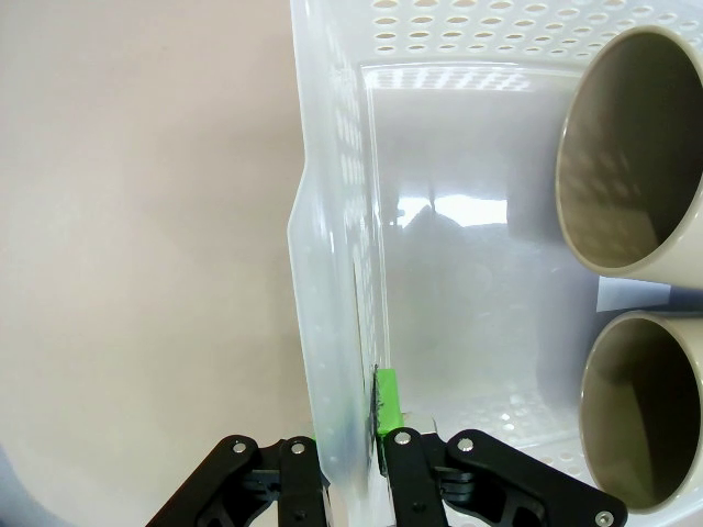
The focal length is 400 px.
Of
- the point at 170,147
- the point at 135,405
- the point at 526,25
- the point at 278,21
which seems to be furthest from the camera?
the point at 135,405

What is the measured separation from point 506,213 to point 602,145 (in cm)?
5.3

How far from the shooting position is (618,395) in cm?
15.4

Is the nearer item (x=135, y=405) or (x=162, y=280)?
(x=162, y=280)

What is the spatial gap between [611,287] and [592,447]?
7.8 cm

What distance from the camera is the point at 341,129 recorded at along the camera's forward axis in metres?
0.103

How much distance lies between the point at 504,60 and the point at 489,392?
155 millimetres

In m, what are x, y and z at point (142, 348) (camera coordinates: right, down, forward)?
(-0.121, 0.046, 0.207)

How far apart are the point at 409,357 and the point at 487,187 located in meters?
0.086

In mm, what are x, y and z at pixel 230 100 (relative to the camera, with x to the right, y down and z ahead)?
(-55, -78, 167)

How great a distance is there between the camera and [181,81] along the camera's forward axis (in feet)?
0.545

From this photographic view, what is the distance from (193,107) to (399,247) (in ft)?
0.385

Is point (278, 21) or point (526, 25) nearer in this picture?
point (526, 25)

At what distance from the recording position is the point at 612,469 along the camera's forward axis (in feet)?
0.441

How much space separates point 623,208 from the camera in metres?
0.137

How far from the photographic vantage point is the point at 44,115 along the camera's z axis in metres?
0.178

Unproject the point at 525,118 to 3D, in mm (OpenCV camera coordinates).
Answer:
(75, -65, 152)

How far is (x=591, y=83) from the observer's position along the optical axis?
0.122 metres

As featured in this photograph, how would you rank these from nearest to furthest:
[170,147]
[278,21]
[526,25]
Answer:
[526,25], [278,21], [170,147]

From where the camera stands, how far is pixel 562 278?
0.557 ft

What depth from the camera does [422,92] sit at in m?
0.155

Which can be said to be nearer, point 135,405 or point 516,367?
point 516,367

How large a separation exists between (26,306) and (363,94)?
0.260 meters
